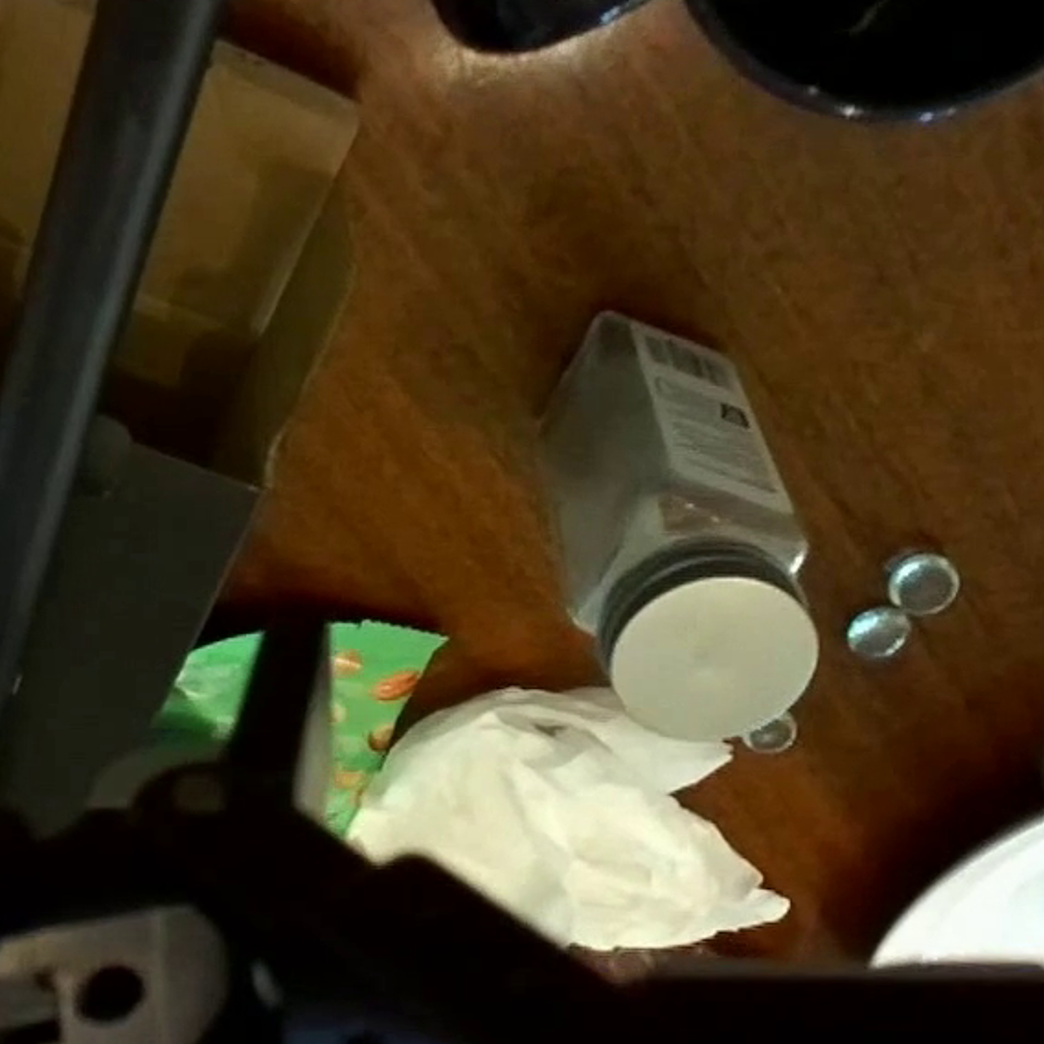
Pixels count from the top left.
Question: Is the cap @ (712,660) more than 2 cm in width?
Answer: Yep

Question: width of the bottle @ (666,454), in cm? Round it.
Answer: Around 5 cm across.

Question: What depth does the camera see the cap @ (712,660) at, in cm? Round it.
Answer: 27 cm, roughly.

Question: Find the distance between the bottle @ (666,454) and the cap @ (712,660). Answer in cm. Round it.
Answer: My estimate is 5 cm.

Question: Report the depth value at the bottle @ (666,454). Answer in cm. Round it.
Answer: 29 cm, roughly.

